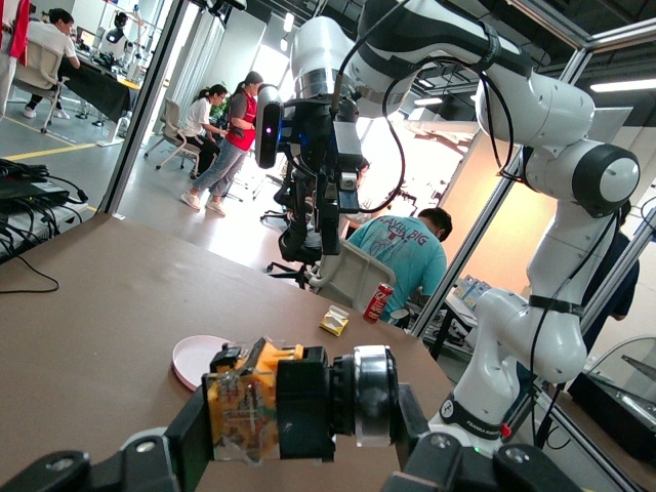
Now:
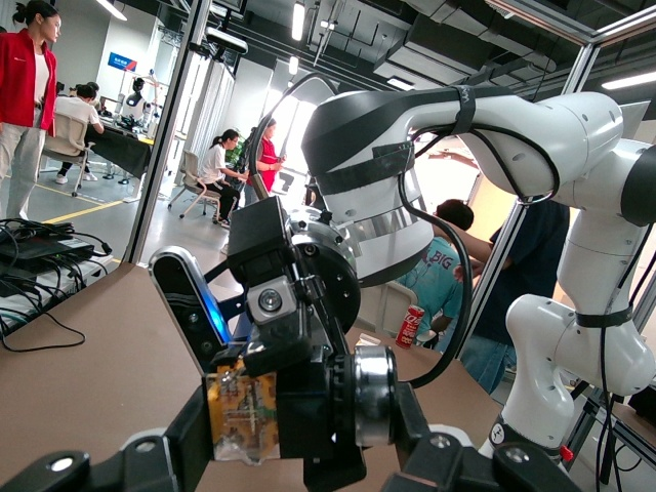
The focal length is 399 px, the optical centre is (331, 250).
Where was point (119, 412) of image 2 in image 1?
[92, 360]
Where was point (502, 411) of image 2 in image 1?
[454, 389]
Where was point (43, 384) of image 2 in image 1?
[16, 328]
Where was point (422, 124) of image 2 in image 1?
moved
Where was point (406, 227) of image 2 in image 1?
moved
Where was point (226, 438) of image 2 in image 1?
moved
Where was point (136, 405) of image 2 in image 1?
[109, 355]
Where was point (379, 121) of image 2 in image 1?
moved
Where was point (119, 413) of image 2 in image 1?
[92, 361]
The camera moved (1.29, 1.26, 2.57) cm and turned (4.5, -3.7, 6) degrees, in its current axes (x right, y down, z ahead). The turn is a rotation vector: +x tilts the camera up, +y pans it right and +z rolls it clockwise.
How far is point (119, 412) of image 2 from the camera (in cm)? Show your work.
Same point in image 1: (92, 360)
Lens distortion: small
Without the rotation = (92, 360) rotated by (-4.5, 3.7, -6) degrees = (134, 413)
Parallax in x = 134 - 119 = 15 px
Pixels from centre = 134 - 331 = -197 px
Depth = (focal length * move right - pixels from centre * move ahead) / parallax = (399 * 1.29 - (-197) * 2.57) / 15 = (514.71 - (-506.29)) / 15 = 1021 / 15 = 68.1 cm
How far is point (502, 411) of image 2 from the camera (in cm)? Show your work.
Same point in image 1: (454, 389)
Lens distortion: small
Without the rotation = (454, 389) rotated by (-4.5, 3.7, -6) degrees = (504, 413)
Parallax in x = 504 - 502 = 2 px, too small to triangulate
Depth ≈ 83.2 cm
